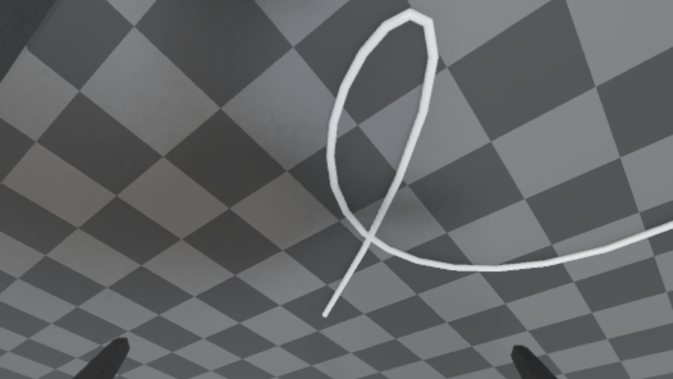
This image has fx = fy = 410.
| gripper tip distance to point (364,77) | 121mm. |
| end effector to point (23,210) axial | 144mm. |
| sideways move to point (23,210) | 184mm to the left. |
